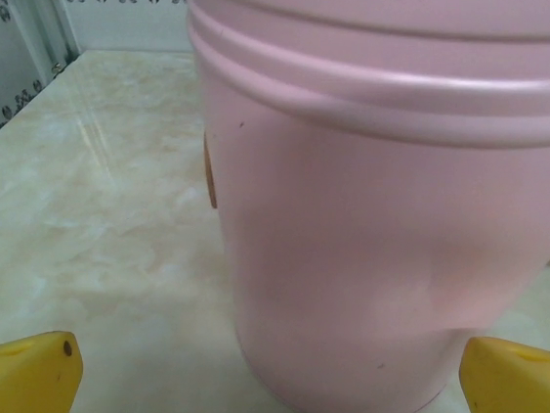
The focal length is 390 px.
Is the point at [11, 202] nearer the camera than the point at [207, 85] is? No
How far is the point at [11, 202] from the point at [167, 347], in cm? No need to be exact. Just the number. 16
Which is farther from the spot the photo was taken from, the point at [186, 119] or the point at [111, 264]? point at [186, 119]
